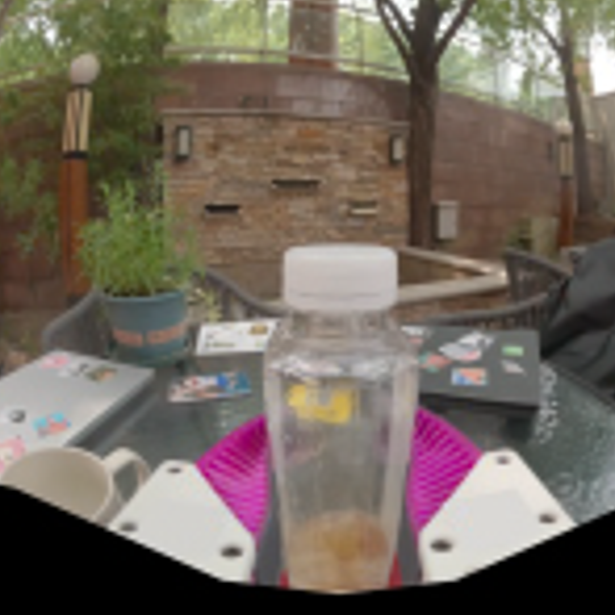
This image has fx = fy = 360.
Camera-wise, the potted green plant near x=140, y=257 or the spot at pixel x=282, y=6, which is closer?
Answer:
The potted green plant near x=140, y=257 is closest.
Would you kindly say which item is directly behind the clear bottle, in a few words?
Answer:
A bright pink, ribbed object
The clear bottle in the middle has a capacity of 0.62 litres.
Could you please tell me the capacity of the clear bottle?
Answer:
0.62 litres
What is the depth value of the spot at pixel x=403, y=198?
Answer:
10.9 ft or so.
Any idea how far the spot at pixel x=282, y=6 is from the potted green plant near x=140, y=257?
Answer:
Looks like 11.7 ft.
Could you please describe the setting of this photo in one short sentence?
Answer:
It is an outdoor patio area with trees and a stone wall.
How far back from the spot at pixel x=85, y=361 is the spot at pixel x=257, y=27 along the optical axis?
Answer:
My estimate is 7.3 ft.
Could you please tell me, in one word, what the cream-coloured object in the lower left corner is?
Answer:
Mug
